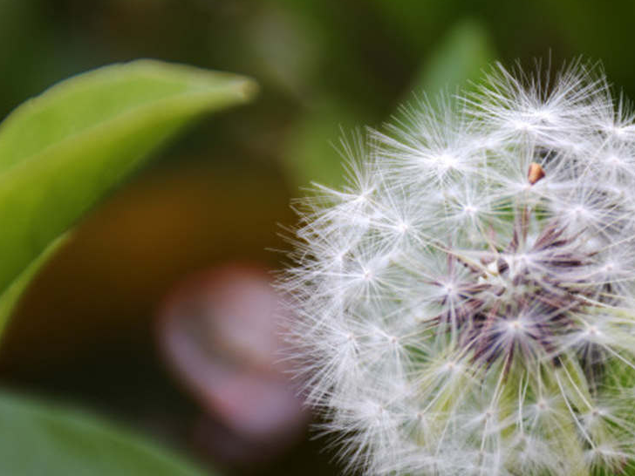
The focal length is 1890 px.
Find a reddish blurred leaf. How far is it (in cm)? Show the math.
Location: (235, 357)
Edges: (199, 273), (275, 453)
Size in pixels = sqrt((275 - 199)^2 + (453 - 273)^2) = 195 px
Real size ≈ 2.9 cm
Depth = focal length * real size / size in pixels = 1890 * 2.9 / 195 = 28.1 cm
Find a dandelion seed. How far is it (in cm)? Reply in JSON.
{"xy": [515, 290], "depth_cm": 16.8}
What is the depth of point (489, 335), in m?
0.168
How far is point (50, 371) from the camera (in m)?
0.295
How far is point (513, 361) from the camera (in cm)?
16.8
